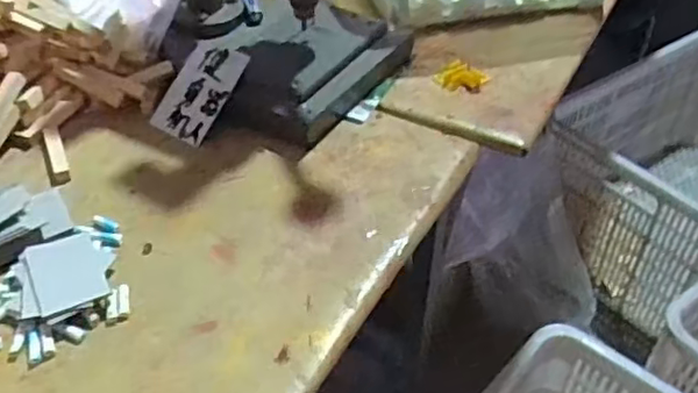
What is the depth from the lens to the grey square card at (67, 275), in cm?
44.5
